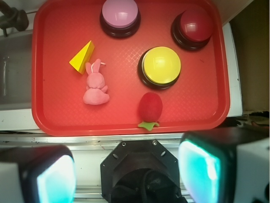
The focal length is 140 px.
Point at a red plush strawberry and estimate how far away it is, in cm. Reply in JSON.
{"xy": [150, 108], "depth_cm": 25.1}
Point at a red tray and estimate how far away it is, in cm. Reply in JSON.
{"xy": [55, 114], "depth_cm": 28.3}
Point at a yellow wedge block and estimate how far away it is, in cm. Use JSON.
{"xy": [82, 57], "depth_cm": 26.0}
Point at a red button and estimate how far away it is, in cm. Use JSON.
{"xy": [196, 27], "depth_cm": 26.3}
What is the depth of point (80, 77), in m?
0.287
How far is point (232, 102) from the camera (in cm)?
29.5
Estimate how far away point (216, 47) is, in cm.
29.1
